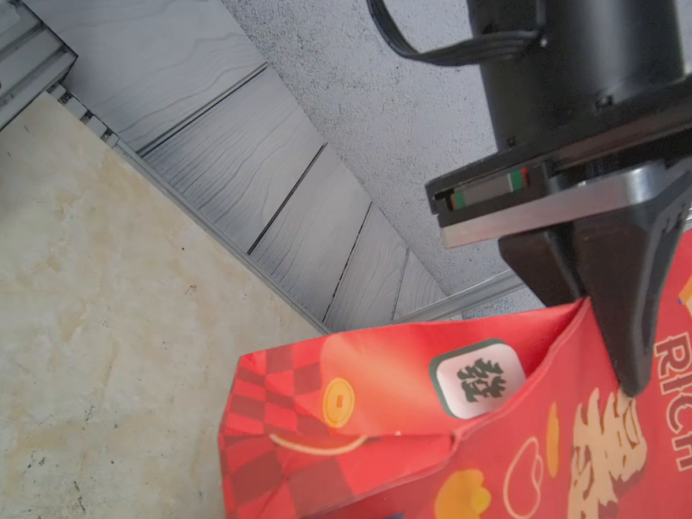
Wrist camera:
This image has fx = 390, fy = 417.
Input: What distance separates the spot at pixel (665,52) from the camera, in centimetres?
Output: about 12.8 centimetres
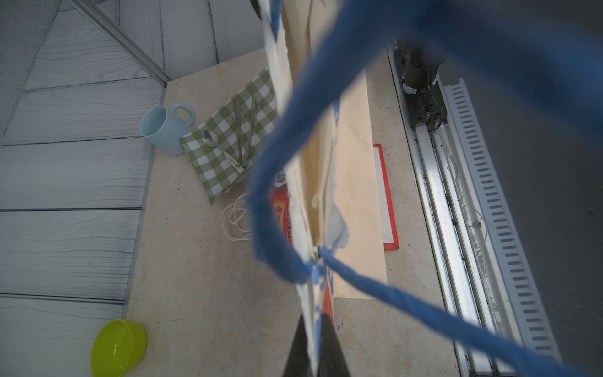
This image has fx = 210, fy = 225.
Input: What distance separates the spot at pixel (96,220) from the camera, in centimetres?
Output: about 49.7 centimetres
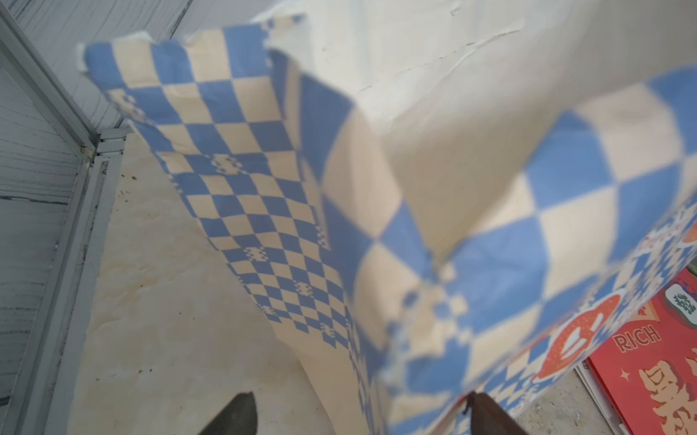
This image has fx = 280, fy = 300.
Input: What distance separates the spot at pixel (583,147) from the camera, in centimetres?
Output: about 4.8 centimetres
